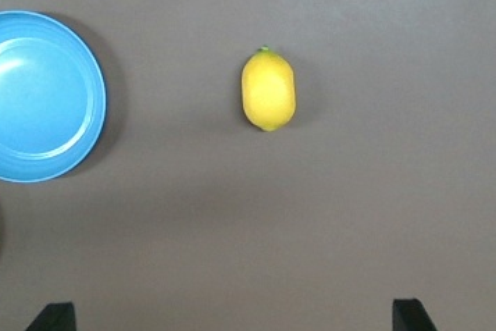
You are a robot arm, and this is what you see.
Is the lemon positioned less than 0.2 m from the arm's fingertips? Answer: No
